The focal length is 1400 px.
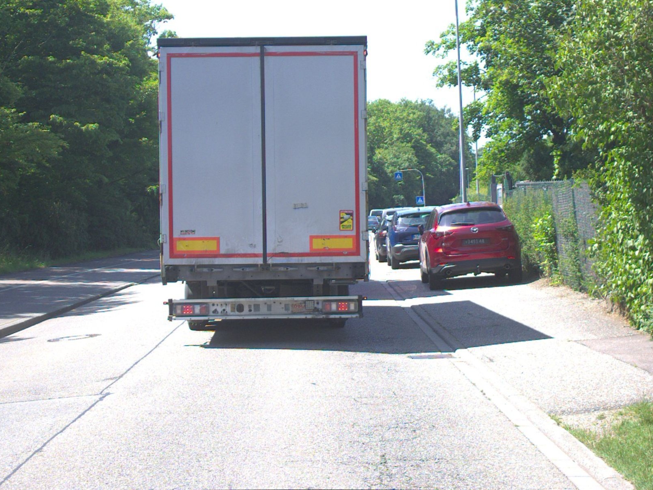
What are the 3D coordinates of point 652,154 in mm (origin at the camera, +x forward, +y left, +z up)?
(15075, -3505, 966)

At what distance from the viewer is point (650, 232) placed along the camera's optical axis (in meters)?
15.7

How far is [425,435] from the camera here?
10109 mm

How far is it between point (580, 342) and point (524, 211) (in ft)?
49.5

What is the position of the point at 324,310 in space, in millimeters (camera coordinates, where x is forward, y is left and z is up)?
(16946, 30, -785)

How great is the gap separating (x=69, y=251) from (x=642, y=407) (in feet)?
149

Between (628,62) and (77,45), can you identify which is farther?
(77,45)

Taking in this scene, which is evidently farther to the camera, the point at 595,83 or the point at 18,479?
the point at 595,83

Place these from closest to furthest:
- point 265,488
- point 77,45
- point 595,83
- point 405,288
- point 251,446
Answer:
point 265,488, point 251,446, point 595,83, point 405,288, point 77,45

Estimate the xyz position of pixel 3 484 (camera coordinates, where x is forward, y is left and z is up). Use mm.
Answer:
(8165, 1892, -1392)

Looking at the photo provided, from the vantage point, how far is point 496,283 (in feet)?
93.3

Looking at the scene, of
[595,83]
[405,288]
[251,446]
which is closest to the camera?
[251,446]

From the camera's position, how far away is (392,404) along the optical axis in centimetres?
1166

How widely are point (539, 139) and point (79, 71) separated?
17155mm

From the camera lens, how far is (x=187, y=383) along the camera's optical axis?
43.7 ft

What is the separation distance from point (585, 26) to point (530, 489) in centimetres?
1138

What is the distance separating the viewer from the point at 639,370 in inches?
524

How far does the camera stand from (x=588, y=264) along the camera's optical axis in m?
22.6

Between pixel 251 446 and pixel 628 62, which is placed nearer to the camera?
pixel 251 446

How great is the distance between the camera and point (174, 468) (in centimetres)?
870

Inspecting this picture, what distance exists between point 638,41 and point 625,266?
12.6 feet

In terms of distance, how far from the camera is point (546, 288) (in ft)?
84.8

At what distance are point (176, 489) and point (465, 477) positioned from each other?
1757mm
